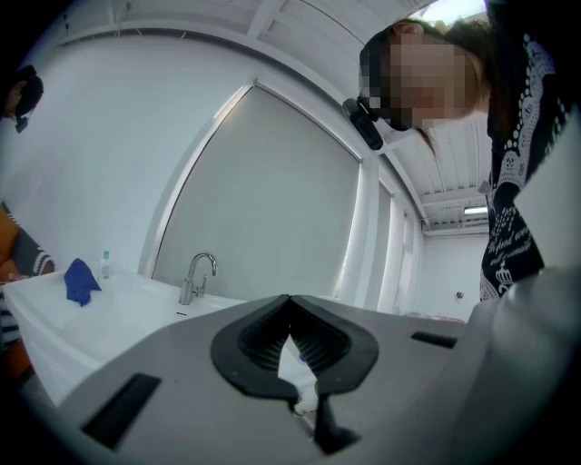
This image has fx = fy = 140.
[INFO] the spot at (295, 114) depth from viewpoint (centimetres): 114.3
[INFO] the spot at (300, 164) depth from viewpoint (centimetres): 112.3
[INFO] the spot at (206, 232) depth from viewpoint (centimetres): 74.8
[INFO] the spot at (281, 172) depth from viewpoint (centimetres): 102.4
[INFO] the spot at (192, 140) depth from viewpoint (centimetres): 57.4
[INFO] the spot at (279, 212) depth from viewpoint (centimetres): 99.5
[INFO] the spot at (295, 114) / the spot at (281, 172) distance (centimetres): 73.5
